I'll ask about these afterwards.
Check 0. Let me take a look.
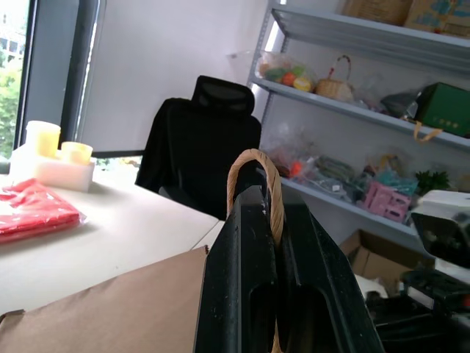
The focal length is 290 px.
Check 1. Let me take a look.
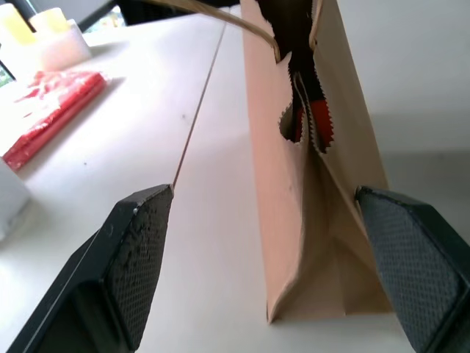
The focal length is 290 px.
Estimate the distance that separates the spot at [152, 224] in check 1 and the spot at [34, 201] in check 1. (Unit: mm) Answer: roughly 296mm
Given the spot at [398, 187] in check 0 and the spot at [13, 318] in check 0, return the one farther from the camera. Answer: the spot at [398, 187] in check 0
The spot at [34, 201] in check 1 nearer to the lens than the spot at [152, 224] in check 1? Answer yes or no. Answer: no
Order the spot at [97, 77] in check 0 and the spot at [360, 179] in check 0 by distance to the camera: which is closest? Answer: the spot at [97, 77] in check 0
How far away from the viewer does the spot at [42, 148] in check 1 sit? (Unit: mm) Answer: roughly 373mm
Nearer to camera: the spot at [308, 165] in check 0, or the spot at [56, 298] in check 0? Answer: the spot at [56, 298] in check 0
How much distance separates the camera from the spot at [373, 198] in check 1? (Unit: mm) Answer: roughly 88mm
